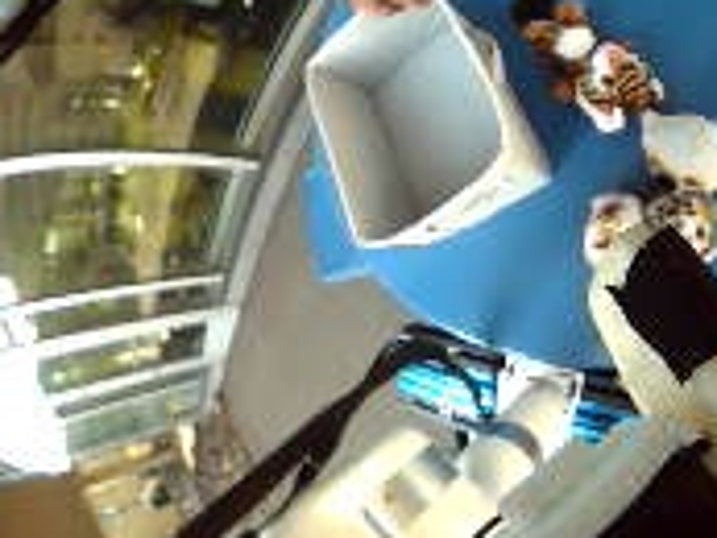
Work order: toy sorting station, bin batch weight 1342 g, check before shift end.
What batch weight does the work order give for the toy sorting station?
The work order gives a batch weight of 1342 g.
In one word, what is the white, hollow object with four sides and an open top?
Bin
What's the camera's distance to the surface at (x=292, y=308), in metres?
The surface at (x=292, y=308) is at a depth of 2.31 metres.
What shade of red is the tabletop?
It's blue, not red.
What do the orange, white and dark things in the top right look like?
Striped plush toys
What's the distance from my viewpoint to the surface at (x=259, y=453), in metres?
In camera coordinates, the surface at (x=259, y=453) has a depth of 3.39 metres.
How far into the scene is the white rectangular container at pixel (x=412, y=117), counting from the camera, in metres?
The scene depth at the white rectangular container at pixel (x=412, y=117) is 0.50 metres.
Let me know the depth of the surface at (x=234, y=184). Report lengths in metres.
The surface at (x=234, y=184) has a depth from the camera of 2.21 metres.
